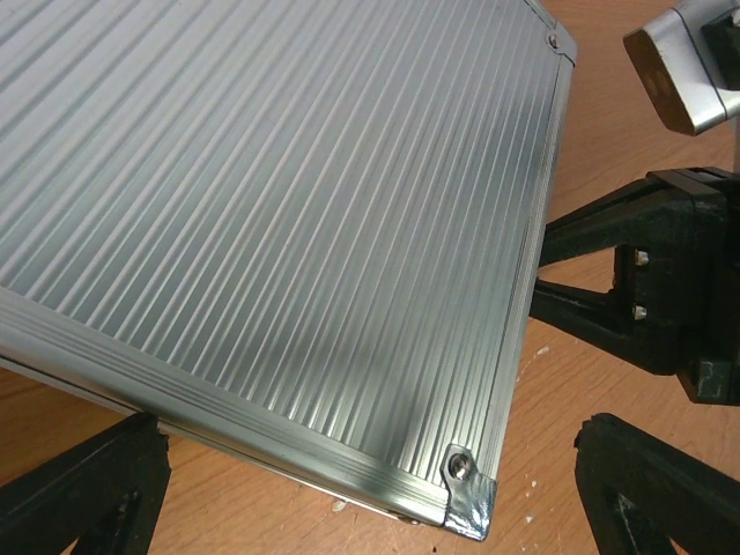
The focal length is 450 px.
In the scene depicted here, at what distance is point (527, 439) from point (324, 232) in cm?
16.5

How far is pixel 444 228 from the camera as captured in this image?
5.05 inches

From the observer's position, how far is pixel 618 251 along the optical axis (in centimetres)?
17.5

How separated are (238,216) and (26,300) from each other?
0.04 meters

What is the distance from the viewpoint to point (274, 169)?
4.09 inches

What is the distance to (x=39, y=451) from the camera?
0.12 meters

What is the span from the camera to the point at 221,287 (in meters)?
0.09

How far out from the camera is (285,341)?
9.5cm

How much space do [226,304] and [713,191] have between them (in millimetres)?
156

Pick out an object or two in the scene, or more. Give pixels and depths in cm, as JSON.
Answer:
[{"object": "riveted corner cap", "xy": [468, 510], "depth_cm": 10.8}]

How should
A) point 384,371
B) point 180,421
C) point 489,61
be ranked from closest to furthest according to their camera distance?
point 180,421
point 384,371
point 489,61

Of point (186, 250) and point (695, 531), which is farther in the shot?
point (186, 250)

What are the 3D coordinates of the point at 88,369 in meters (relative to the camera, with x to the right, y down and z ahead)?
(-0.047, 0.015, 0.075)

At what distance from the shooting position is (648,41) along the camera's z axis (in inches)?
5.91

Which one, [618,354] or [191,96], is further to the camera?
[618,354]

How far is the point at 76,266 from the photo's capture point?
78mm

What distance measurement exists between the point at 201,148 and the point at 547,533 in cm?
22.0

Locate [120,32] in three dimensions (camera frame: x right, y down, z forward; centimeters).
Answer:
(-5.0, -5.0, 9.1)
